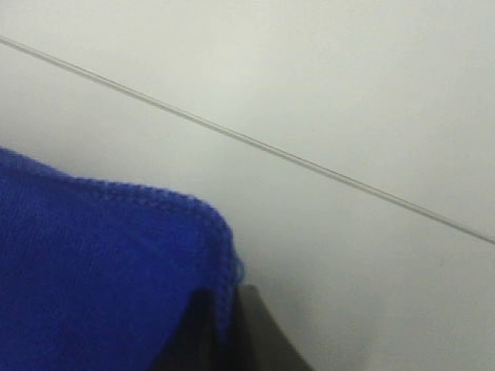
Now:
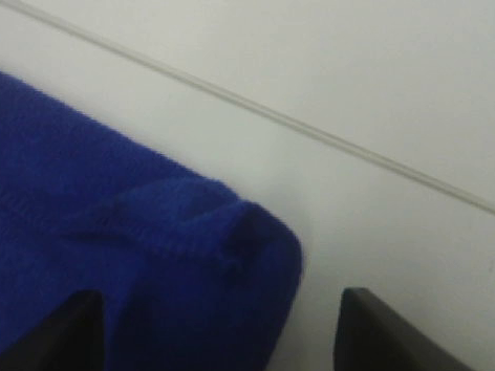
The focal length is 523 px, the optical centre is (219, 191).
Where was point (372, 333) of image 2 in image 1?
on the gripper
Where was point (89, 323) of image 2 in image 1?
on the gripper
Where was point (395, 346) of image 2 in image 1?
on the gripper
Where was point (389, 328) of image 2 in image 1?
on the gripper
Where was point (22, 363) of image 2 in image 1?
on the gripper
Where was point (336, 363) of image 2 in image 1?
on the gripper
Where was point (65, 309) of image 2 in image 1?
on the gripper
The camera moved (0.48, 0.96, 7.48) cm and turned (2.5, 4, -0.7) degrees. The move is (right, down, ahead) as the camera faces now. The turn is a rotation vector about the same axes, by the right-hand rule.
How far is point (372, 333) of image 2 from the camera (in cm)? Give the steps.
Match in image 1: it moves with the camera, so can't triangulate
Depth by eye ≈ 9.9 cm
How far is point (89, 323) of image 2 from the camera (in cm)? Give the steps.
Match in image 1: it moves with the camera, so can't triangulate
Depth by eye ≈ 10.6 cm
